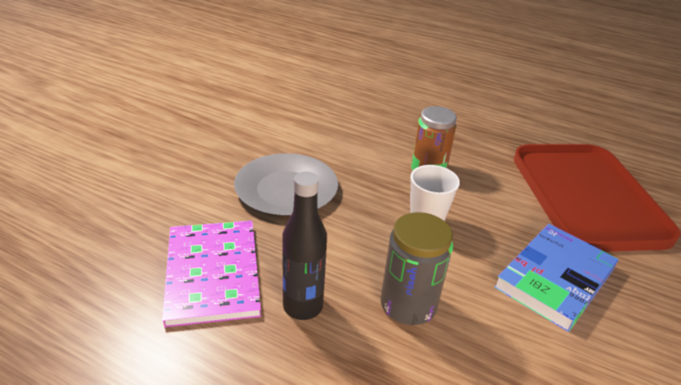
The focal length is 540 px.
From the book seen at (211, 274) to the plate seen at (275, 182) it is 26.7 cm.
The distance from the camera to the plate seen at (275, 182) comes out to 103.3 cm.
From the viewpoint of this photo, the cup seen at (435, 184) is 95.5 cm away.
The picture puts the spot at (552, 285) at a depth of 82.9 cm.
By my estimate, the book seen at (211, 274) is 81.9 cm from the camera.
